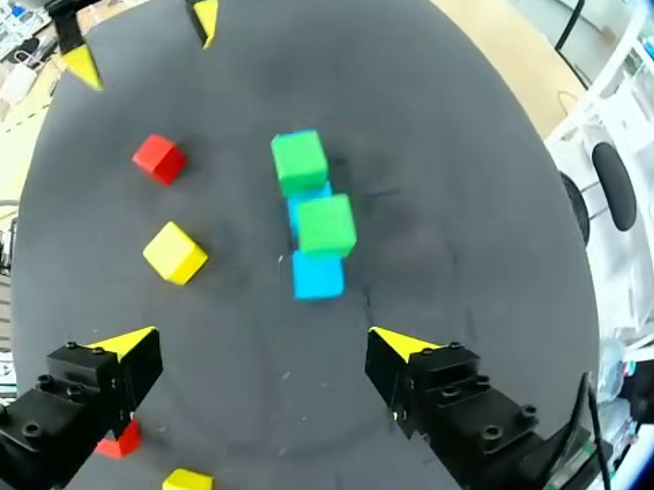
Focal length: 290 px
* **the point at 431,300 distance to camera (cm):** 21
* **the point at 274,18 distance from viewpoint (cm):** 30
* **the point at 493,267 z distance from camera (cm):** 22
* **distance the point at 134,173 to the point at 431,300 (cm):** 29
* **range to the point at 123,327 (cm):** 18
